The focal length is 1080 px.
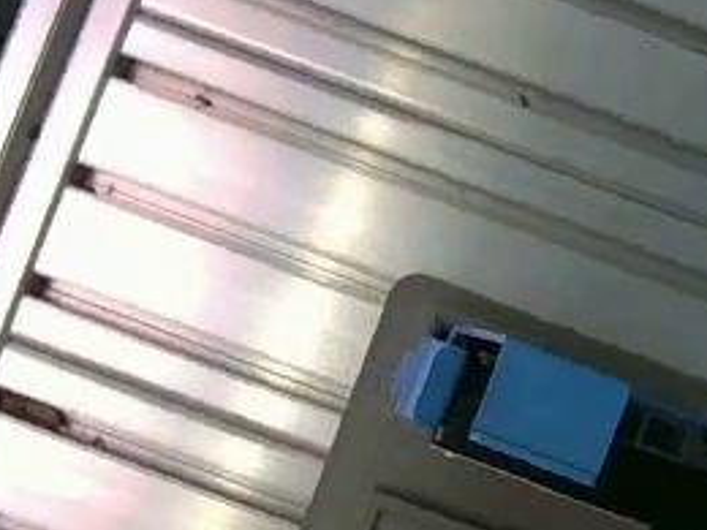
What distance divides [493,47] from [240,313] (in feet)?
0.409

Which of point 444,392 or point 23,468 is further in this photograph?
point 23,468

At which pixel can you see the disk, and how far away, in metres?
(678, 455), 0.203 metres

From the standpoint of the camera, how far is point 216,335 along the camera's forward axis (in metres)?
0.370

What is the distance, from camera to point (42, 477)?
1.219ft

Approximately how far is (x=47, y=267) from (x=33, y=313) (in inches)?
0.64

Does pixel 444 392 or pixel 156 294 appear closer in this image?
pixel 444 392

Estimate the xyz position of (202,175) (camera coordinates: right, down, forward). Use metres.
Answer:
(-0.050, -0.030, 0.375)

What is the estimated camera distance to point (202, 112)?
1.236ft

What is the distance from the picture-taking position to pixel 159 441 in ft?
1.213

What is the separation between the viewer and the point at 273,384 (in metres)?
0.367

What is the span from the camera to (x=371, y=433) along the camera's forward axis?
0.355 meters

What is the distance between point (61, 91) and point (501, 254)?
159 millimetres

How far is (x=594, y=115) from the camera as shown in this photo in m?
0.367

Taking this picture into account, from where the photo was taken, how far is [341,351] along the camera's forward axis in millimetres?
365

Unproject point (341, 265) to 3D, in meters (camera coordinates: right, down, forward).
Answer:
(-0.003, 0.000, 0.369)

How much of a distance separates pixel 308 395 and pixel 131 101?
11.6cm
